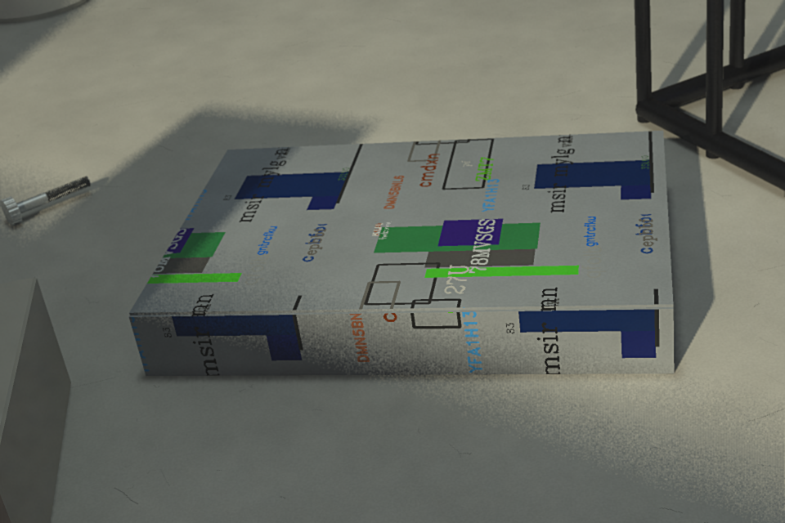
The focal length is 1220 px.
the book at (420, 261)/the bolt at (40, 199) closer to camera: The book
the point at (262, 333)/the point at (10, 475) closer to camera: The point at (10, 475)
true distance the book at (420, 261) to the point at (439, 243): 1.2 centimeters
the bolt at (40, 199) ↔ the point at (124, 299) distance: 9.3 centimeters
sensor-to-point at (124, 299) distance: 45.8 centimeters
